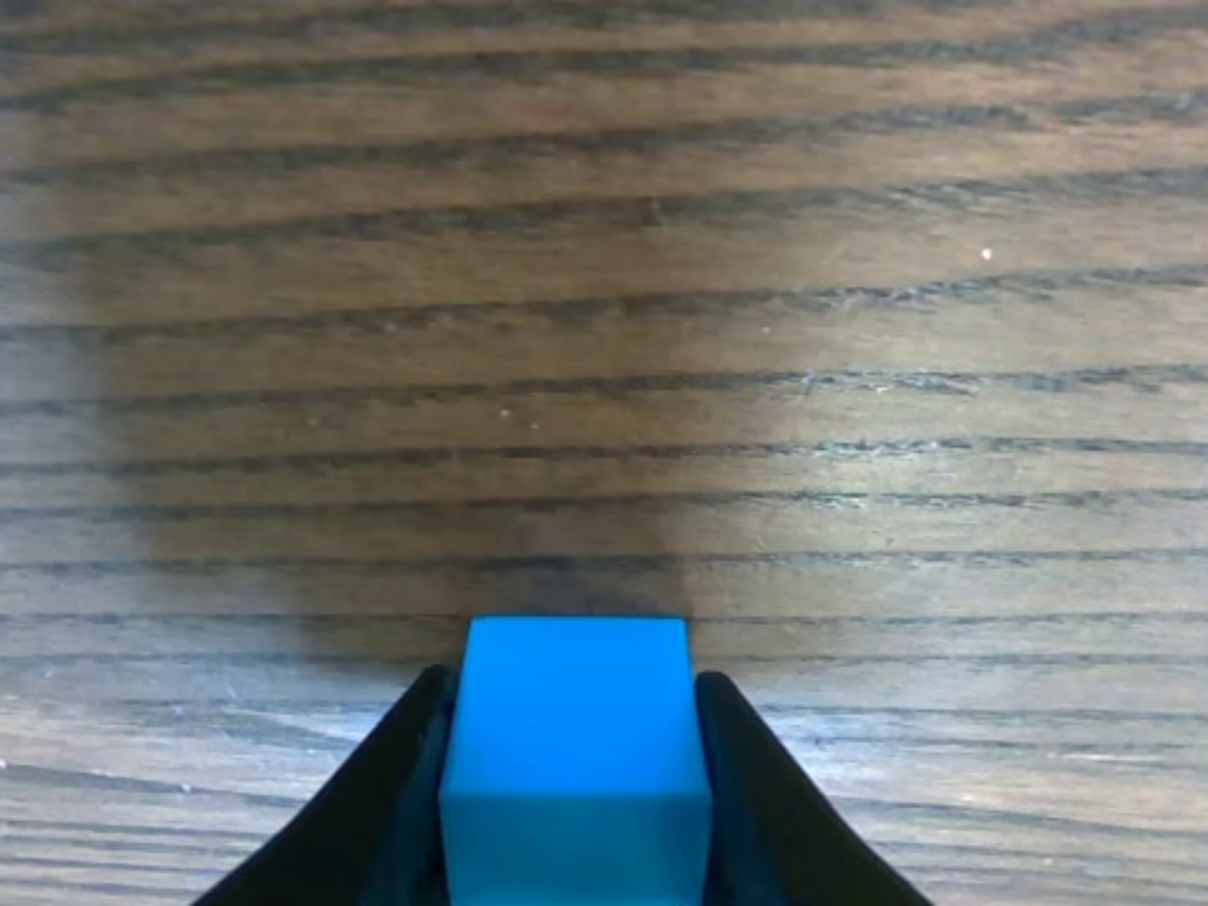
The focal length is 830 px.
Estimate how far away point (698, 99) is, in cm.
7.7
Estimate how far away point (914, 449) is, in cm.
9.1
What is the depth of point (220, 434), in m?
0.091
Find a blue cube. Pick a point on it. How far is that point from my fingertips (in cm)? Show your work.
Where the fingertips would meet: pixel (574, 715), depth ≈ 9.9 cm
Blue cube: pixel (572, 778), depth ≈ 7.9 cm
Forward = object depth - fingertip depth = 7.9 - 9.9 = -2.0 cm
Right of the fingertips ≈ 0.0 cm
Down from the fingertips ≈ 0.0 cm
Straight-line distance = √(forward² + right² + down²) = √((-2.0)² + 0.0² + 0.0²) = 2.0 cm
